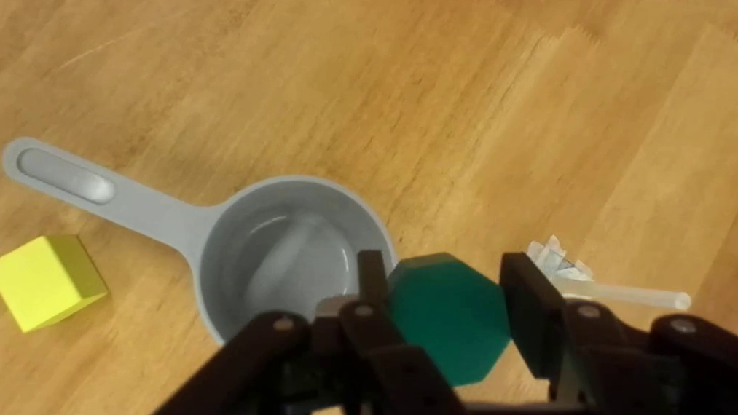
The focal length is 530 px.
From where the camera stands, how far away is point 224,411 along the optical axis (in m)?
0.09

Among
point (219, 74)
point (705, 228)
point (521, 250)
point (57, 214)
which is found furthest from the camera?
point (705, 228)

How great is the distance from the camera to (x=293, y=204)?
0.27m

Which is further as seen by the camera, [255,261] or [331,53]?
[331,53]

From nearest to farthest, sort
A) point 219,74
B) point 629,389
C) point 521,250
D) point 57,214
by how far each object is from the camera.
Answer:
point 629,389
point 57,214
point 219,74
point 521,250

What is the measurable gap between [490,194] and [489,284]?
15.5cm

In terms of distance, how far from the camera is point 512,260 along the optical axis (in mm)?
160

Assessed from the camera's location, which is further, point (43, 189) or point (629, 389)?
point (43, 189)

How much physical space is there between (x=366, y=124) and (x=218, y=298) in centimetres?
12.6

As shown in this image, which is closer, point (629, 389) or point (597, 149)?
point (629, 389)

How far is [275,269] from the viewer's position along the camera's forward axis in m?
0.28

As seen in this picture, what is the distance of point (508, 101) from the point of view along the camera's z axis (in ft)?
1.05

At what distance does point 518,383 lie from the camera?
0.30 metres

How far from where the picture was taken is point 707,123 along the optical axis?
13.67 inches

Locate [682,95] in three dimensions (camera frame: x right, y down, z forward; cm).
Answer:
(19.5, -7.0, 34.6)

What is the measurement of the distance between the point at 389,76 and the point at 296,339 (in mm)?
221

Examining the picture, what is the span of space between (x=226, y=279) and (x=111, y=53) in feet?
0.44

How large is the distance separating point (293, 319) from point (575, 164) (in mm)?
253

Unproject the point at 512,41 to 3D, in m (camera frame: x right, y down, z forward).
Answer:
(0.085, -0.098, 0.326)

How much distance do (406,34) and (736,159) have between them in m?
0.22

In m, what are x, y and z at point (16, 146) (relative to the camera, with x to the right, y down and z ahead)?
(-0.142, -0.024, 0.210)

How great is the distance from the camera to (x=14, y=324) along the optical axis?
0.25 m

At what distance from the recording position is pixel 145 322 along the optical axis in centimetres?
26.2
